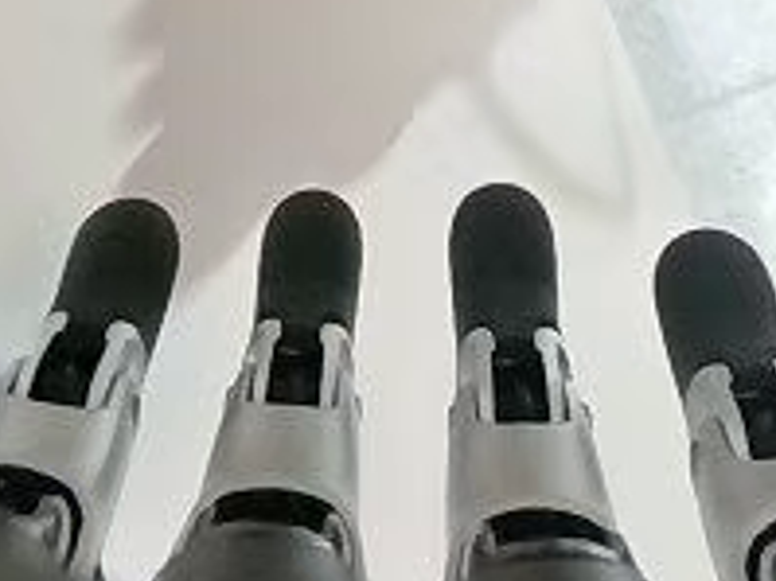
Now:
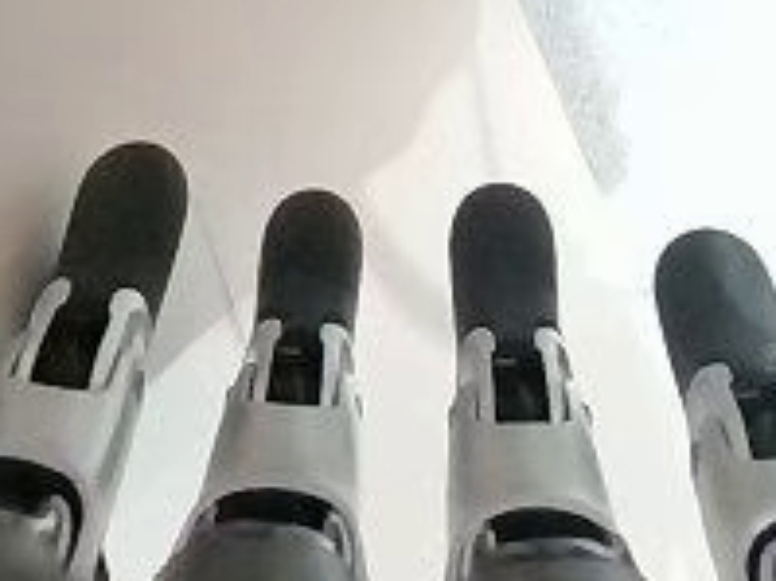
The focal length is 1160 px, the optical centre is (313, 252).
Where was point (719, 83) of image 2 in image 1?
out of view
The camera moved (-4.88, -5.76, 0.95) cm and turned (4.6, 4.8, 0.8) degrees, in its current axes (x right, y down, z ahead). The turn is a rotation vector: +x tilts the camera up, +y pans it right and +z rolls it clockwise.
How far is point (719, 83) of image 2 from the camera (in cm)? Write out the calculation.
In image 1: out of view, so can't triangulate
Depth ≈ 53.5 cm
